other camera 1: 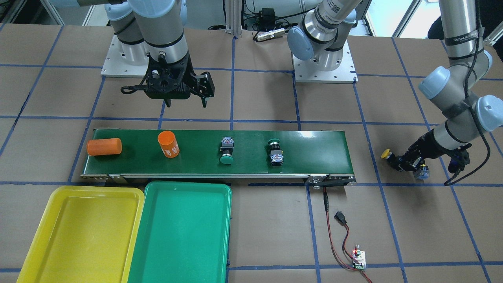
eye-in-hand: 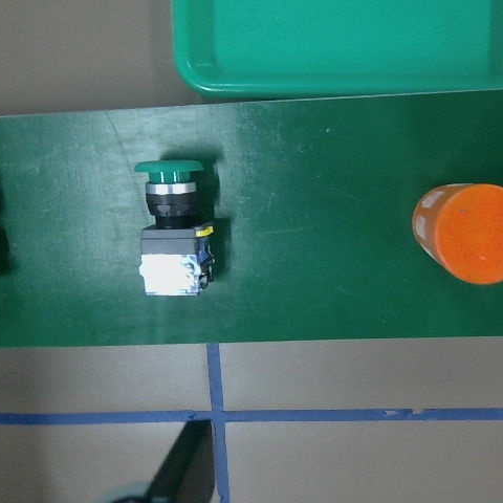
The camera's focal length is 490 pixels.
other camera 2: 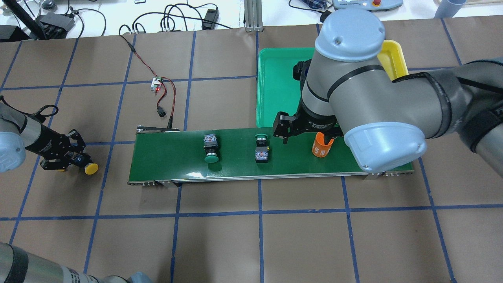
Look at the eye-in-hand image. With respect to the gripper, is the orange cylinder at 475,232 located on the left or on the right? right
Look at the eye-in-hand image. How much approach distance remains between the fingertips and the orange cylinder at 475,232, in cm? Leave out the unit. 6.4
